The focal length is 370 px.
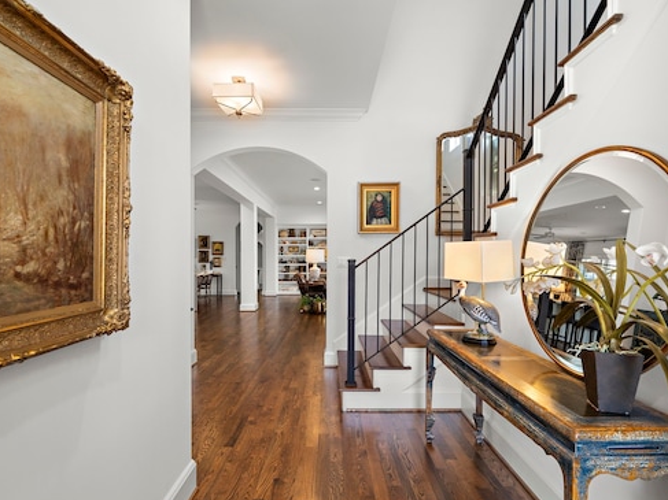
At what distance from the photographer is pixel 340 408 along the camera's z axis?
304cm

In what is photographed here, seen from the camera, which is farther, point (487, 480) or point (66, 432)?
point (487, 480)

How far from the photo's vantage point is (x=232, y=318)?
294 inches

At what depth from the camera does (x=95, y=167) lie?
1146 mm

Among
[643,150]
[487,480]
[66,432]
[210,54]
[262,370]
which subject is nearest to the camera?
[66,432]

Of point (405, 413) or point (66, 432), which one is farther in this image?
point (405, 413)

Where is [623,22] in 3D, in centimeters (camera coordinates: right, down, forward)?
(110, -87, 144)

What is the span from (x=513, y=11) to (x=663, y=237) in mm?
3840

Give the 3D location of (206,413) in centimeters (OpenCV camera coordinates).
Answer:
(-101, 130, 294)

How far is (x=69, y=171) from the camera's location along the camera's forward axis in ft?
3.38

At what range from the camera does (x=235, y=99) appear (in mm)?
3291

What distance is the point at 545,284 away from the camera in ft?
4.88

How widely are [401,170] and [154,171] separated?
3101 millimetres

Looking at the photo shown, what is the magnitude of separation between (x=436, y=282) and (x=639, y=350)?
3016 millimetres

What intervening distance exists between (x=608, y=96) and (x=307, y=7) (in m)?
1.83

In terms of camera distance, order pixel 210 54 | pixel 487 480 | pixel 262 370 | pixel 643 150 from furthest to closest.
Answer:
pixel 262 370 > pixel 210 54 > pixel 487 480 > pixel 643 150

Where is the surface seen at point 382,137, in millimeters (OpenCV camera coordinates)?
(538, -1258, 4227)

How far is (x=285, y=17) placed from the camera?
252 cm

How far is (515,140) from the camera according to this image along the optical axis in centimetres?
365

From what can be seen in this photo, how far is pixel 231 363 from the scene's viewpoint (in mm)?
4297

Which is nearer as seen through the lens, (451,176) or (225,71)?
(225,71)

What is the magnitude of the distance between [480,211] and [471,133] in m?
0.89

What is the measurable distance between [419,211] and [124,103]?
11.1 ft
